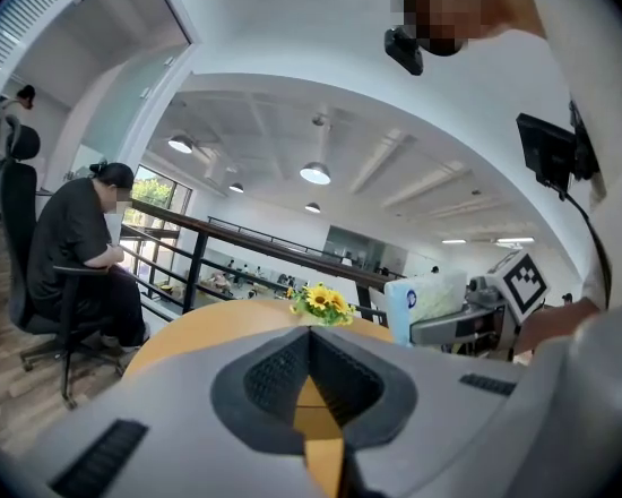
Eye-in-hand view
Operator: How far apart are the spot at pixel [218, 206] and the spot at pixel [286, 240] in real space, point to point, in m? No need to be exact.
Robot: My estimate is 2.7 meters.
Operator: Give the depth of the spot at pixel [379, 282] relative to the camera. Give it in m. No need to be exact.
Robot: I'd say 0.9 meters.
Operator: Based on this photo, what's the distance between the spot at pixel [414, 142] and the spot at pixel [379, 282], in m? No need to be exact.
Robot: ~3.0 meters
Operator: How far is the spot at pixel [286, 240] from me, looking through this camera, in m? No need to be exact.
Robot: I'd estimate 5.7 meters.
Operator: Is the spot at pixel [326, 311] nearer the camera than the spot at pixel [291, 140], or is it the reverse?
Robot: The spot at pixel [326, 311] is the nearer one.
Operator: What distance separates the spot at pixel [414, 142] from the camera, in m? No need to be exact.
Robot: It's 2.5 meters away.
